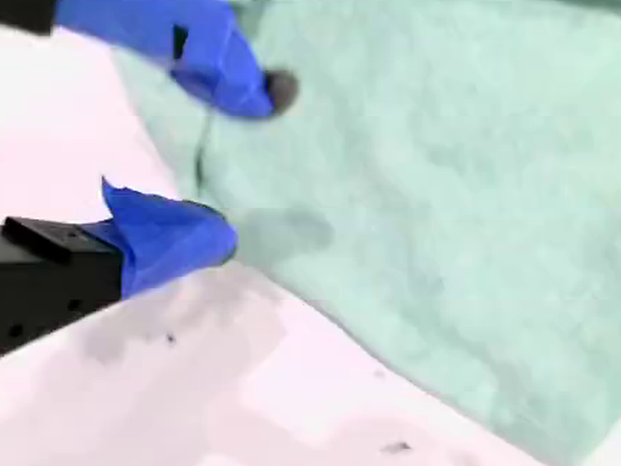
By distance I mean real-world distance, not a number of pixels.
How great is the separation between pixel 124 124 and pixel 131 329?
7.8 centimetres

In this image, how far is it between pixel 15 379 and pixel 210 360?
0.07m

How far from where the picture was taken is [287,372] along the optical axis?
0.595 feet

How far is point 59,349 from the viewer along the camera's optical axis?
20.9 cm

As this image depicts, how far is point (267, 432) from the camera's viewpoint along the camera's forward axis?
0.18 metres

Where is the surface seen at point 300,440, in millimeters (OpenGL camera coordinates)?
(-3, -66, -177)

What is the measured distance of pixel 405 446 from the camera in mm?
167

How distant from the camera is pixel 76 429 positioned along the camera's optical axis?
7.93 inches

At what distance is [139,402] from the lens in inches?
7.70

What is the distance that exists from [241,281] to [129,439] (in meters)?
0.07

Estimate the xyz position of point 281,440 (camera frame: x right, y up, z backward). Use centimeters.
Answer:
(-0.8, -6.6, -17.8)

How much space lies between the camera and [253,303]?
0.617 feet

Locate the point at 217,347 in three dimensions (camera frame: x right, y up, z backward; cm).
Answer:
(-2.9, -3.9, -19.0)

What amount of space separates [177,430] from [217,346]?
31mm

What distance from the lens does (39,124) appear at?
22.8 cm

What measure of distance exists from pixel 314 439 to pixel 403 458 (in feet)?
0.08

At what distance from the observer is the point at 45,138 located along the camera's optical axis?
226 millimetres
